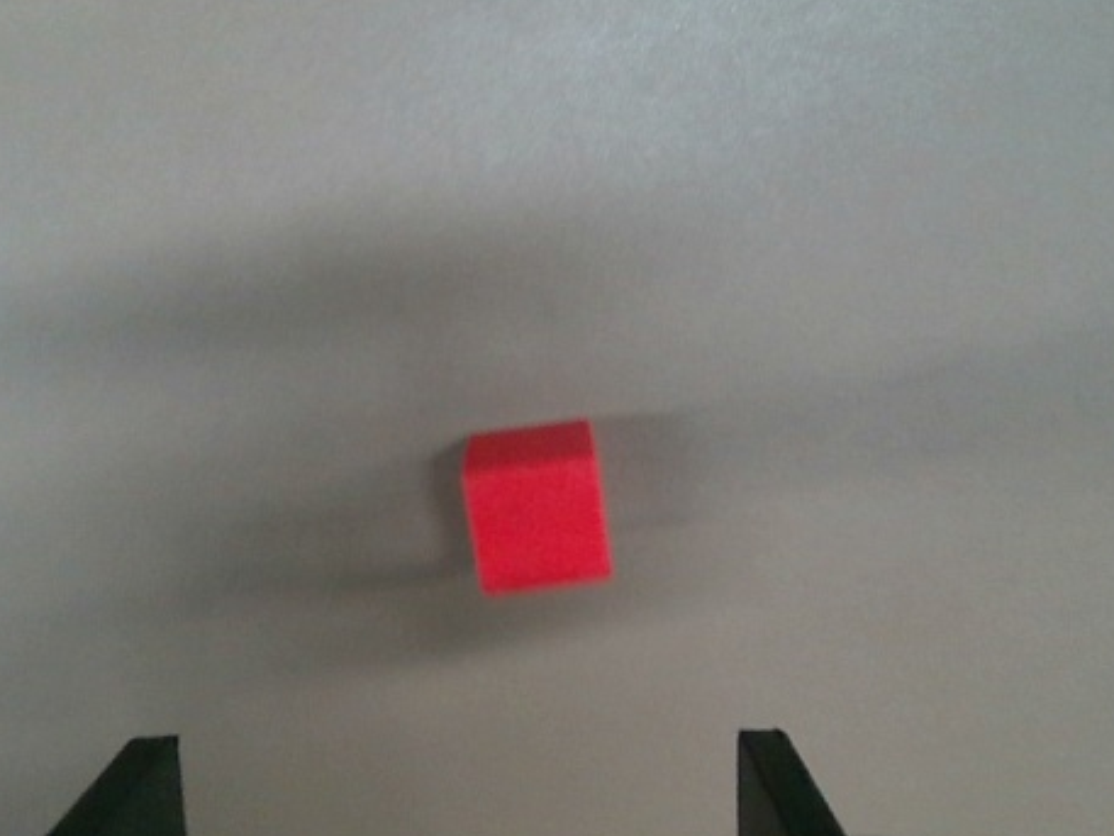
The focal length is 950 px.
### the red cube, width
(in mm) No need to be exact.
About 35 mm across.

